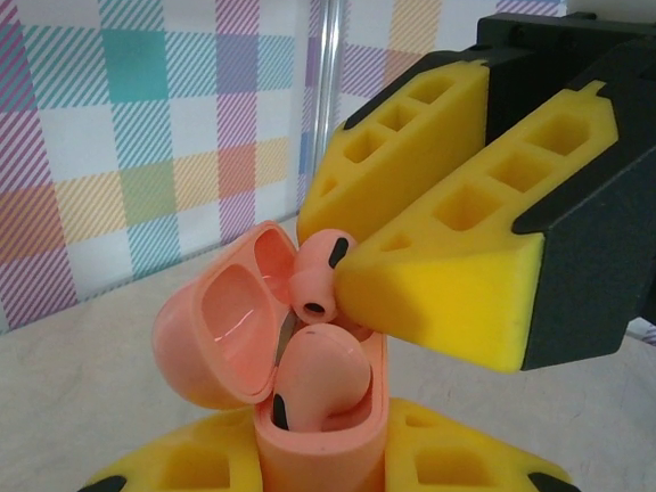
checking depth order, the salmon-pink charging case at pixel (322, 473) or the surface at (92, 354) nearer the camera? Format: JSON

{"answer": "salmon-pink charging case at pixel (322, 473)"}

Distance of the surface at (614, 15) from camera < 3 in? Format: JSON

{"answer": false}

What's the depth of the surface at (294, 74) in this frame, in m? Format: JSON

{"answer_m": 0.831}

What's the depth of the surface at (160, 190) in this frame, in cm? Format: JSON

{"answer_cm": 67.7}

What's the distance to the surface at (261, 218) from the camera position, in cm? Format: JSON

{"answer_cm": 89.1}

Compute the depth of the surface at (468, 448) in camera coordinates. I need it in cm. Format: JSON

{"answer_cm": 6.6}

